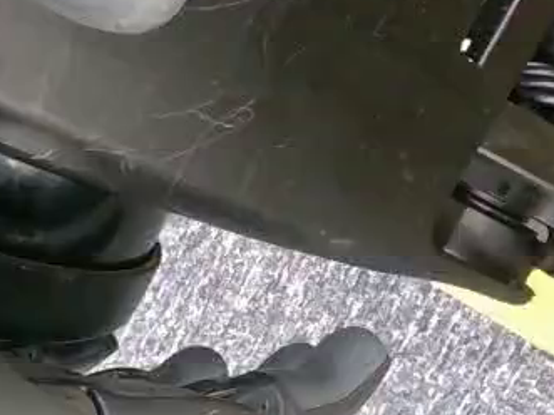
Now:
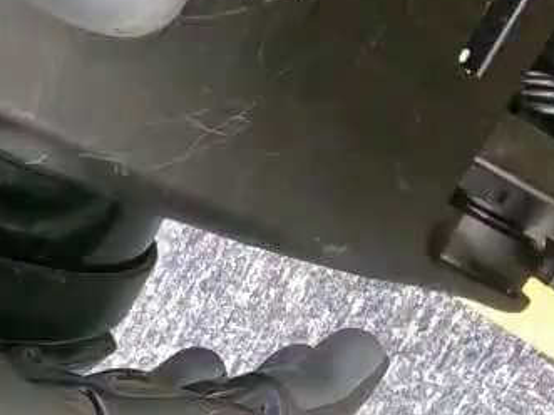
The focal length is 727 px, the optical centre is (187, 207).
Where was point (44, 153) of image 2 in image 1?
[50, 148]
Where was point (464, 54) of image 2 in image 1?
[465, 43]
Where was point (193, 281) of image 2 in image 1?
[191, 289]
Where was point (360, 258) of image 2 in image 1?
[365, 251]
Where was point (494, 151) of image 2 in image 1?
[497, 141]
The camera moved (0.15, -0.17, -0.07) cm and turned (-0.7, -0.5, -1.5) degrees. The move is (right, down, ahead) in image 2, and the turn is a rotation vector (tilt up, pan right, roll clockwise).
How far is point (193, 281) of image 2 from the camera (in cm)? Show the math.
Same point in image 1: (191, 289)
Lens distortion: small
With the camera's turn undone = (191, 289) rotated by (0.7, 0.5, 1.5) degrees = (195, 280)
Disparity in x = 195 - 193 = 2 px, too small to triangulate
Estimated depth: about 58.4 cm
